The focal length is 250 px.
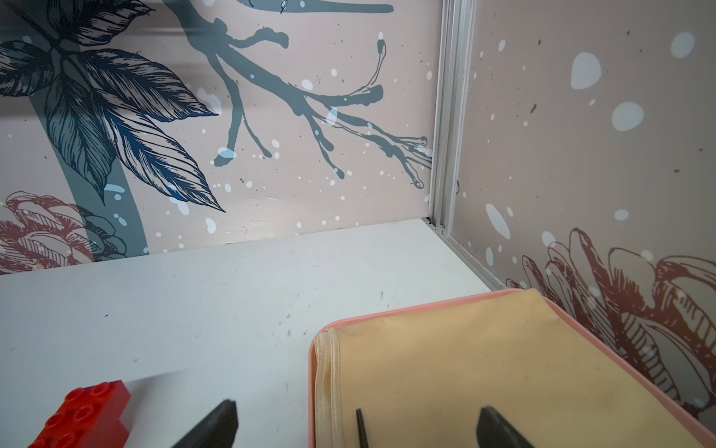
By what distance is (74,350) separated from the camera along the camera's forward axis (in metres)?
0.267

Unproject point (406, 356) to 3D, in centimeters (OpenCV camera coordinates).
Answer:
(4.4, 11.7, 23.4)

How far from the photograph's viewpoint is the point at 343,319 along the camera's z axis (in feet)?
0.957

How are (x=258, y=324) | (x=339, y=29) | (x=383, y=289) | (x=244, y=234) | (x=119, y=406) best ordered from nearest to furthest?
(x=119, y=406) → (x=258, y=324) → (x=383, y=289) → (x=339, y=29) → (x=244, y=234)

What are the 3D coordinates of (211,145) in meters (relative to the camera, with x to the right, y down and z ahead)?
(-0.265, -0.127, 0.449)

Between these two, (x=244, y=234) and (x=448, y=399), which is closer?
(x=448, y=399)

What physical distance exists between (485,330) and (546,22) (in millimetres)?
327

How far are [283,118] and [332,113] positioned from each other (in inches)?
3.59

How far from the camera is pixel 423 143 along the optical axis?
531 millimetres

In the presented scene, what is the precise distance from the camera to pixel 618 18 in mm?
222

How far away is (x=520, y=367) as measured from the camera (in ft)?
0.726

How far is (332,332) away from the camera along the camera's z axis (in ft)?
0.778

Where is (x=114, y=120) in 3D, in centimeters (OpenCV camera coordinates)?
(-39.7, -15.3, 40.6)

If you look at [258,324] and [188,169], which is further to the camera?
[188,169]

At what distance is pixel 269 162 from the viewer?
1.569ft

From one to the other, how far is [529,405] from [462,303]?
104 mm

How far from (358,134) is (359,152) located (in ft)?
0.106

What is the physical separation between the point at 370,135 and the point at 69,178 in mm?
523

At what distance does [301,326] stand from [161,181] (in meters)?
0.376

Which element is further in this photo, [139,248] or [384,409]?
[139,248]

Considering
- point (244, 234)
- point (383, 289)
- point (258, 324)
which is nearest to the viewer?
point (258, 324)

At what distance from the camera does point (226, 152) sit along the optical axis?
1.501 ft

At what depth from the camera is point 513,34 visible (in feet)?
1.083
